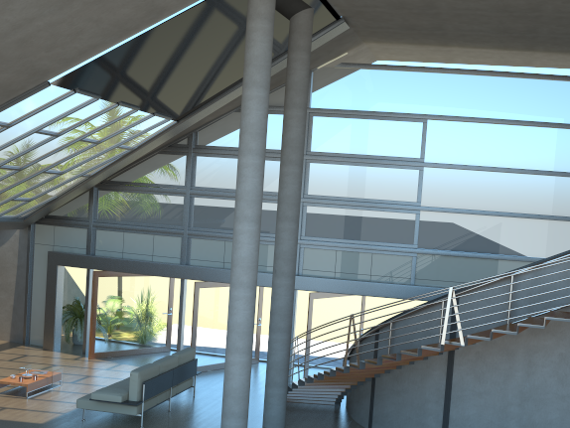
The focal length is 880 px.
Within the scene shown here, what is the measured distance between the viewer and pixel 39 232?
823 inches

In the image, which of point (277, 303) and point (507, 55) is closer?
point (277, 303)

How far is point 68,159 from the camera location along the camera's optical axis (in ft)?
55.9

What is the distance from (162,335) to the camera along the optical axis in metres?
21.1

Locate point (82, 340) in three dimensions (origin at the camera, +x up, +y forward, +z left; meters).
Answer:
(-2.97, 20.79, 4.74)

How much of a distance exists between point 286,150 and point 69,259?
25.4ft

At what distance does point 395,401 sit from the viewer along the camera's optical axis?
14.1 m

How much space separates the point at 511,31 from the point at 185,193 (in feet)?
25.1

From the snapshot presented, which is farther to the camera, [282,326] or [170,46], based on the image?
[282,326]

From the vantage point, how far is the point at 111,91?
47.3 ft

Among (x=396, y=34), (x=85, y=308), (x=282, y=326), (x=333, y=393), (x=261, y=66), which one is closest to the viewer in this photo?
(x=261, y=66)

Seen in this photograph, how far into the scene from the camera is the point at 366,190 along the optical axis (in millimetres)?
18242

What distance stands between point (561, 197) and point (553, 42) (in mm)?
3176

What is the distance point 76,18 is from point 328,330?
31.0ft

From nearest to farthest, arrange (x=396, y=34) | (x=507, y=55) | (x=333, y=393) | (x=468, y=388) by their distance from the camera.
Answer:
(x=468, y=388), (x=333, y=393), (x=396, y=34), (x=507, y=55)

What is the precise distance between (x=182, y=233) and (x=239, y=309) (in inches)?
285

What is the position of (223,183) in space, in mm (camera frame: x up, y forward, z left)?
(650, 19039, 1300)

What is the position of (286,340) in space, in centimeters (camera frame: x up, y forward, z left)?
(-210, 1455, -3)

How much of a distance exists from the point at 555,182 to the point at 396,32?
4474 mm

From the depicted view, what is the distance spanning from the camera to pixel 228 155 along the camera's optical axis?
19001mm

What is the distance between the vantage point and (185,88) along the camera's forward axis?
15.9m

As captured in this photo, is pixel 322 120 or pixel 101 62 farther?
pixel 322 120

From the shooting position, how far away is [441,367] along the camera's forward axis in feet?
44.1
